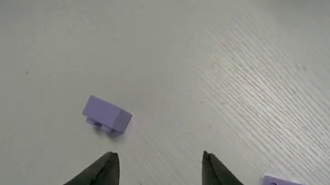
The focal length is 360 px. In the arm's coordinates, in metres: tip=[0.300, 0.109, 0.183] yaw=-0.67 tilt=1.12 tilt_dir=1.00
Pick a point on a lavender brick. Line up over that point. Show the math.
Lavender brick: at (108, 116)
Going straight down, the gripper lands at: (205, 182)
Offset right in the picture ≈ -0.080 m
Offset up in the picture ≈ 0.056 m
Picture right, in the arm's axes = (cos(yaw), sin(yaw)) = (cos(-0.67), sin(-0.67)) = (0.784, -0.621)
Picture up, in the arm's axes = (-sin(yaw), cos(yaw)) = (0.621, 0.784)
Move = offset right * picture right + offset up * picture up = -0.080 * (0.784, -0.621) + 0.056 * (0.621, 0.784) = (-0.028, 0.094) m
Target = tip + move = (0.300, 0.109) + (-0.028, 0.094) = (0.272, 0.203) m
Distance to move = sqrt((-0.028)^2 + 0.094^2) = 0.098 m
Lined up to begin with (within 0.02 m)? 0.098 >= 0.02, so no
